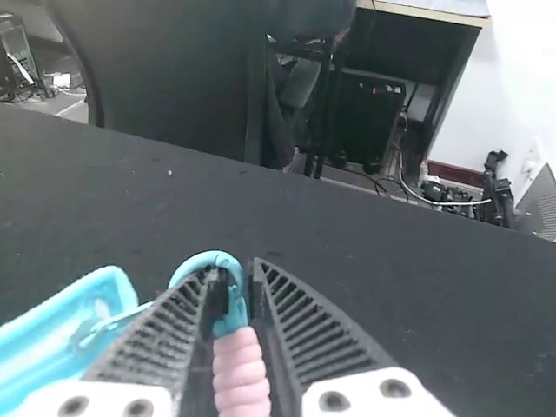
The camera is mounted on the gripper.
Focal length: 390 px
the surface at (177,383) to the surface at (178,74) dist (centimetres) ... 68.4
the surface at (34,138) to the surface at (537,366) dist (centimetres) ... 52.7
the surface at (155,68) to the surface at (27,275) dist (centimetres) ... 47.5
